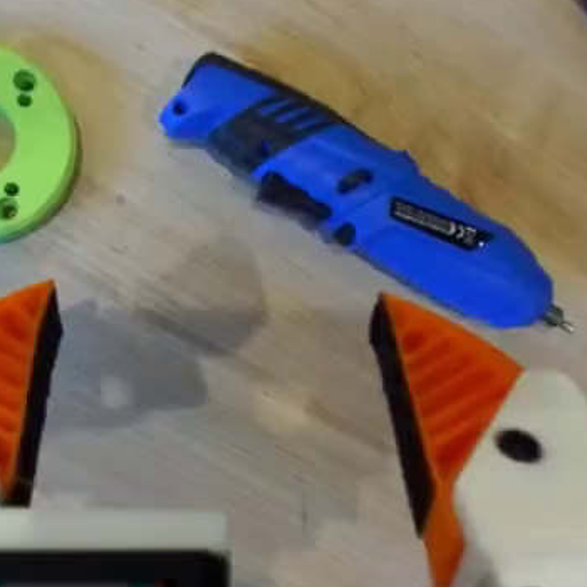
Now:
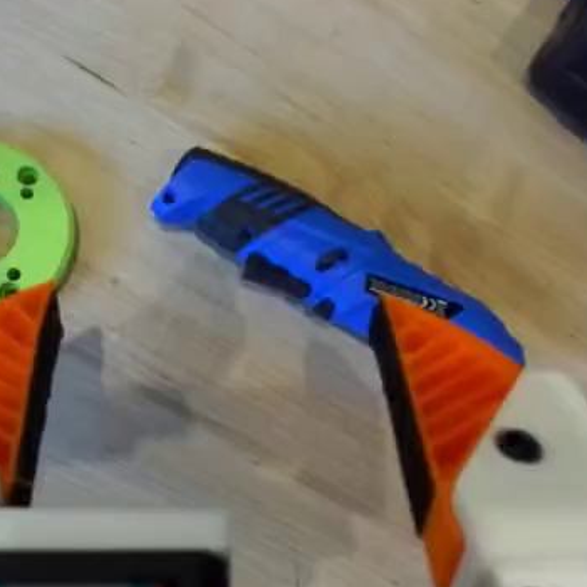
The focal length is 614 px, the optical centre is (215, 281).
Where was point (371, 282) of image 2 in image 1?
[396, 206]
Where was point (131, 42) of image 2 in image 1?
out of view
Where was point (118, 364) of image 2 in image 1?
[123, 289]
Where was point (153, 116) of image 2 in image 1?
[163, 18]
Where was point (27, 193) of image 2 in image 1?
[25, 100]
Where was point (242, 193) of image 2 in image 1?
[258, 106]
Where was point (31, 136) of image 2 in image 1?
[27, 37]
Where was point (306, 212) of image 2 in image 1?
[327, 128]
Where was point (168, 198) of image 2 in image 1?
[178, 110]
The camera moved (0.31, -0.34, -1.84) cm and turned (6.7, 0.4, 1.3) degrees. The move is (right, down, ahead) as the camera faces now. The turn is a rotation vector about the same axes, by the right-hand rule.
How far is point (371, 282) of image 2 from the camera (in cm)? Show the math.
Same point in image 1: (396, 206)
Lens distortion: small
With the camera's turn undone = (396, 206) rotated by (-6.7, -0.4, -1.3) degrees = (389, 274)
Disparity in x = 389 - 371 = 18 px
Pixels from centre = 389 - 215 = 174 px
Depth = (focal length * move right - pixels from centre * move ahead) / disparity = (614 * 0.31 - 174 * (-1.84)) / 18 = (190.34 - (-320.16)) / 18 = 510.5 / 18 = 28.4 cm
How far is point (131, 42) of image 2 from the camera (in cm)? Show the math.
Same point in image 1: out of view, so can't triangulate
Depth by eye ≈ 34.2 cm
